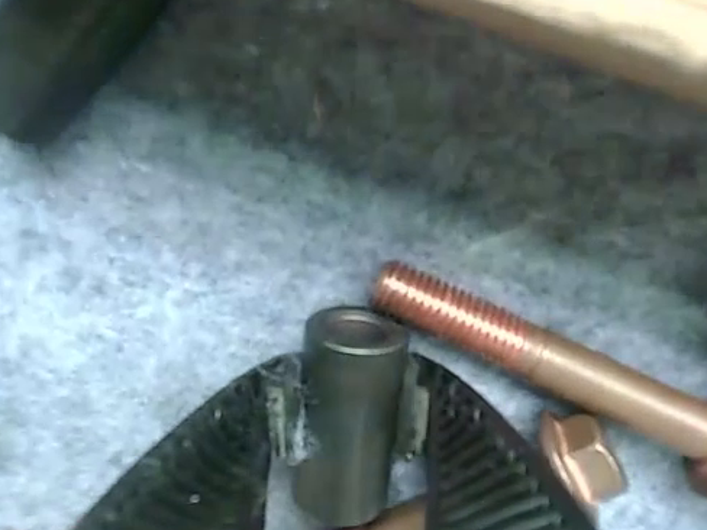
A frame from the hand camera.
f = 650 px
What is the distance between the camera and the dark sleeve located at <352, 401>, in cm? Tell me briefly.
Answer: It's 9.9 centimetres away.
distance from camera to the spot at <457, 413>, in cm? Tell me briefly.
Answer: Roughly 10.3 centimetres.
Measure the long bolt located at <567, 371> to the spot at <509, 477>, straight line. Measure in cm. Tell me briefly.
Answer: Approximately 2.2 centimetres.
